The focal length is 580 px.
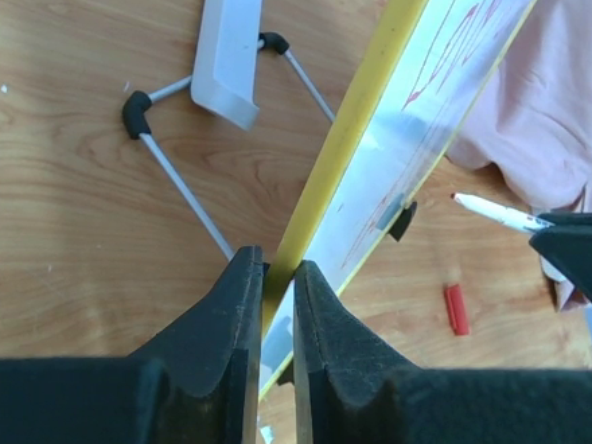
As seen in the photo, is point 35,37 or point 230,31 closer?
point 35,37

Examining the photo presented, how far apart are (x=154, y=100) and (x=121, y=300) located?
0.106 m

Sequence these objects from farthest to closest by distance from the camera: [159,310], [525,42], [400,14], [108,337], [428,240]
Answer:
1. [525,42]
2. [428,240]
3. [159,310]
4. [108,337]
5. [400,14]

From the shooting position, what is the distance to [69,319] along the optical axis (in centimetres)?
23.6

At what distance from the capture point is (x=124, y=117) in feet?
0.920

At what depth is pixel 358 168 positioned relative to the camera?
13.2 centimetres

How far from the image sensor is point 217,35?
322 millimetres

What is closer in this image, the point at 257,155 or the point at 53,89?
the point at 53,89

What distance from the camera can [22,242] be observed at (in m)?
0.229

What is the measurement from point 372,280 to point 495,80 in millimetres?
307

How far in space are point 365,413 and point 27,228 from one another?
22.4 centimetres

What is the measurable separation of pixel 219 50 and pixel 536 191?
0.446 metres

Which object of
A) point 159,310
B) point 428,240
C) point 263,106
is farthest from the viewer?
point 428,240

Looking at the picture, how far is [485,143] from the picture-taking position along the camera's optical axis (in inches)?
22.48

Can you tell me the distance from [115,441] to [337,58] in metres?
0.451

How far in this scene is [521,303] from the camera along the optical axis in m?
0.620

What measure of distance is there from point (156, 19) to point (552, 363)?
0.551 meters

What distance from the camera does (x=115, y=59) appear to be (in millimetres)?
287

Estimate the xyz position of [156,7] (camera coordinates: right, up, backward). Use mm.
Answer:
(-79, 121, -319)

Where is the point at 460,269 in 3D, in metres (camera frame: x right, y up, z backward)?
(0.147, -0.042, -0.527)

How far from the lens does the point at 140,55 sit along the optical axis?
30.1cm

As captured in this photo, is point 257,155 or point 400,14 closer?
point 400,14

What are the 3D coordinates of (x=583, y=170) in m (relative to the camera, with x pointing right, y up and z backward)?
(0.329, 0.060, -0.670)
